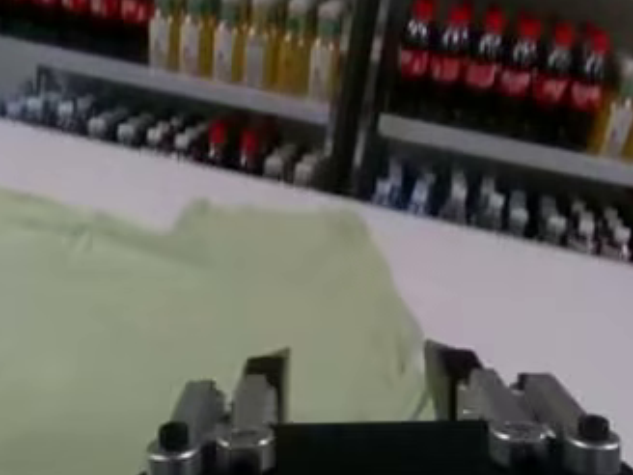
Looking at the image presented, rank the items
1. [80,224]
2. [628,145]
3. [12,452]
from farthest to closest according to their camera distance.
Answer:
[628,145], [80,224], [12,452]

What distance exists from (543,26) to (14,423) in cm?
143.9

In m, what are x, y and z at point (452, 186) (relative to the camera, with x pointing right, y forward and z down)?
(0.305, 1.414, -0.114)

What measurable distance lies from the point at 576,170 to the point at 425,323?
3.064 ft

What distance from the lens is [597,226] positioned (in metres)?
1.38

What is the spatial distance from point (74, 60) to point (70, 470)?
1268mm

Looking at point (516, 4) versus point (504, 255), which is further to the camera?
point (516, 4)

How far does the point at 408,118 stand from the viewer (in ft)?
4.30

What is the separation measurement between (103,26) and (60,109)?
0.23 meters

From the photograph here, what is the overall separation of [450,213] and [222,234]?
36.13 inches

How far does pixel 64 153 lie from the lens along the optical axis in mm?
677

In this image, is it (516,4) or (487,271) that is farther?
(516,4)

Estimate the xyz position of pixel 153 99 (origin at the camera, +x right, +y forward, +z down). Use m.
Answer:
(-0.424, 1.679, -0.360)

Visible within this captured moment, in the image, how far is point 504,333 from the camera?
481 mm

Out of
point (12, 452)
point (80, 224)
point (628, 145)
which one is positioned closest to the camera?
point (12, 452)

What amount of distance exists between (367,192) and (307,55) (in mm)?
321

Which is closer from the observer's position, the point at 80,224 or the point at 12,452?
the point at 12,452

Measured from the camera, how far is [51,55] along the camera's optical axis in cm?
142.3

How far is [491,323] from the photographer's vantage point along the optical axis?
493 millimetres

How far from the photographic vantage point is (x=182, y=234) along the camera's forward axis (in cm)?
53.2

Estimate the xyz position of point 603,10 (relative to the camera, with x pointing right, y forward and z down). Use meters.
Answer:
(0.672, 1.451, -0.531)

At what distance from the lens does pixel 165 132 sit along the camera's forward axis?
1516 mm

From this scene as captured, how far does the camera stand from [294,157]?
4.989 ft
